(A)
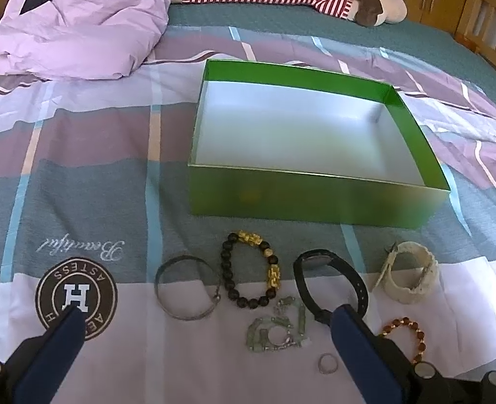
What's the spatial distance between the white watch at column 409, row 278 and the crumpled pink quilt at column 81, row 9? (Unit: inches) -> 26.1 inches
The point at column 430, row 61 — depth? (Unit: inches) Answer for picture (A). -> 29.5 inches
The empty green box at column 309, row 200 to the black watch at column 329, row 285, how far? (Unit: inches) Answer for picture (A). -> 3.2 inches
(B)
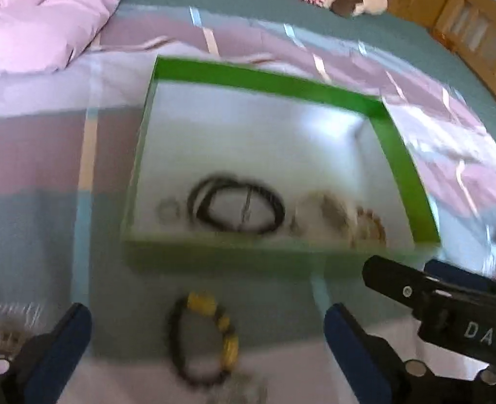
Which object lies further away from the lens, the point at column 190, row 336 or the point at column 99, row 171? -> the point at column 99, row 171
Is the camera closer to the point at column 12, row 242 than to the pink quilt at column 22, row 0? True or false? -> true
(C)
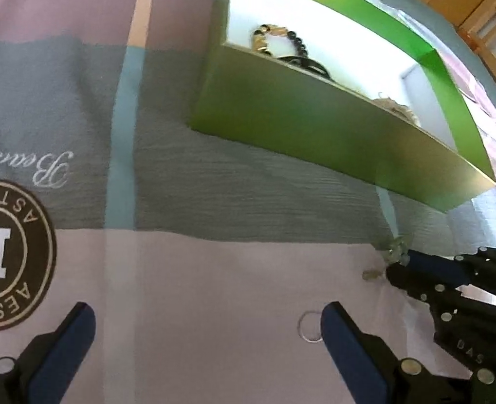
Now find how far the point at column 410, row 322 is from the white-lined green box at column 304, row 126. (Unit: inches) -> 6.6 inches
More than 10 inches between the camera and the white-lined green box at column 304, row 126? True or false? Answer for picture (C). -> false
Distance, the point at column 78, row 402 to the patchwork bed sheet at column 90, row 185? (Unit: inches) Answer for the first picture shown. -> 9.1 inches
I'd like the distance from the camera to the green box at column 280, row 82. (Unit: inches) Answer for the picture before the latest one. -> 12.5 inches
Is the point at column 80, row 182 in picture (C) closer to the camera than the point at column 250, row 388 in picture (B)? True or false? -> true
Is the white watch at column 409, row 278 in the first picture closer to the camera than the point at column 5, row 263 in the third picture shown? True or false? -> false
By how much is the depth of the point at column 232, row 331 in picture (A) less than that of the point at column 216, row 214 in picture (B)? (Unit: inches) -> 1.5 inches
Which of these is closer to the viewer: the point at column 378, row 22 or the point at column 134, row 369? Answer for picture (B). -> the point at column 134, row 369
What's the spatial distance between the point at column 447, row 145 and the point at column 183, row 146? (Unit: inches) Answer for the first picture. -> 17.2 inches
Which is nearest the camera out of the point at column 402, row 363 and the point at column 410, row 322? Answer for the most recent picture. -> the point at column 402, row 363
